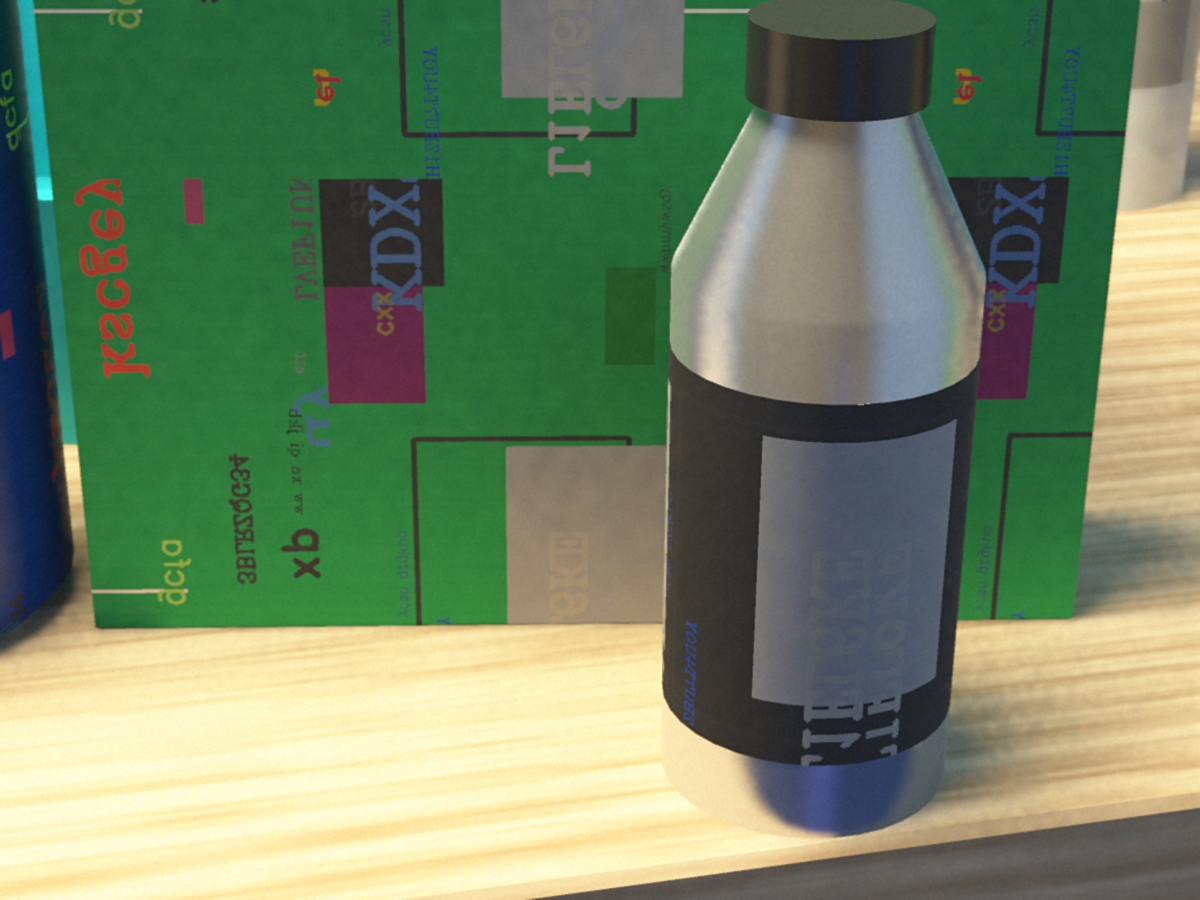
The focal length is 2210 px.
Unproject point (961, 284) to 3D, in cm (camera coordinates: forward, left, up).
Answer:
(35.5, -5.8, 2.7)

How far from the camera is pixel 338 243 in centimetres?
41.8

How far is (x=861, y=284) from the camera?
0.35 metres

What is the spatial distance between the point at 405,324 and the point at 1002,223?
0.380ft

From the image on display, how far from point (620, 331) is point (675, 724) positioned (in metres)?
0.08

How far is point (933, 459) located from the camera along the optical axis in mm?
362

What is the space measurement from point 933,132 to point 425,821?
158 mm

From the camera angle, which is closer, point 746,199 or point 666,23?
point 746,199

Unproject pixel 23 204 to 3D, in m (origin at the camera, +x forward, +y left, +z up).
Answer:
(0.423, 0.110, 0.047)

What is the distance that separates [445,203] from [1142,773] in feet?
0.55

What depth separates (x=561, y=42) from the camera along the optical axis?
1.325 feet

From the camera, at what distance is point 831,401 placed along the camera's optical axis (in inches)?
13.84

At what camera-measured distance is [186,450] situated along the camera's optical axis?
0.43 m

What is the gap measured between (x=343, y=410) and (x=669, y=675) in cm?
8.8

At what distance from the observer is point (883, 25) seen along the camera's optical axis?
34.7cm

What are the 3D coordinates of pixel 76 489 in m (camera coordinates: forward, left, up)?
(0.512, 0.121, -0.009)

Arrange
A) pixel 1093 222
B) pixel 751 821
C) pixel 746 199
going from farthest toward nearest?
1. pixel 1093 222
2. pixel 751 821
3. pixel 746 199

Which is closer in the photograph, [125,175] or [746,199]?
[746,199]

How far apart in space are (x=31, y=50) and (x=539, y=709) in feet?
1.21

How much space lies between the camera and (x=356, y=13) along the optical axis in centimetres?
40.0

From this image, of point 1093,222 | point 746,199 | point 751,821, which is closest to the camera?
point 746,199

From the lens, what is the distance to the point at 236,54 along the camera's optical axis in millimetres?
403
